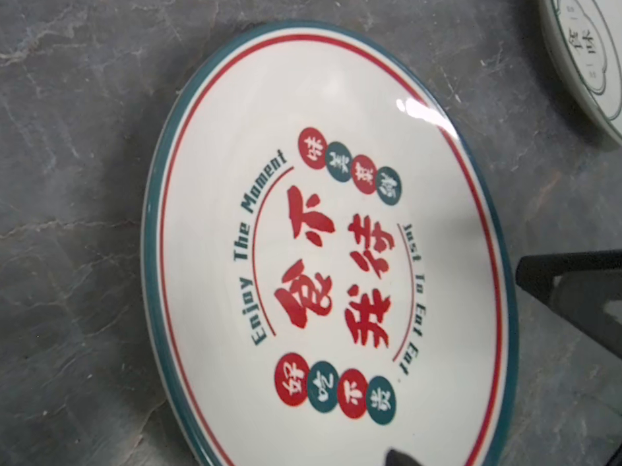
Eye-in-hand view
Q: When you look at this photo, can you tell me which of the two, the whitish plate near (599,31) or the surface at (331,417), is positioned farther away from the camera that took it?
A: The more distant is the whitish plate near (599,31).
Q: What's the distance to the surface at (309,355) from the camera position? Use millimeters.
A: The camera is 186 mm from the surface at (309,355).
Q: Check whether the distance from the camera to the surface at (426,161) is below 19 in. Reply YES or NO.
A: YES.
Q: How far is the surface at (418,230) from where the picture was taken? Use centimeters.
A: The depth is 24.8 cm.
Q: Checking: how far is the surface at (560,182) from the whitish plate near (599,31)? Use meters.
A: Around 0.179 m, point to point.
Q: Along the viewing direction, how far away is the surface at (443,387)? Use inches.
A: Somewhere near 9.1 in.
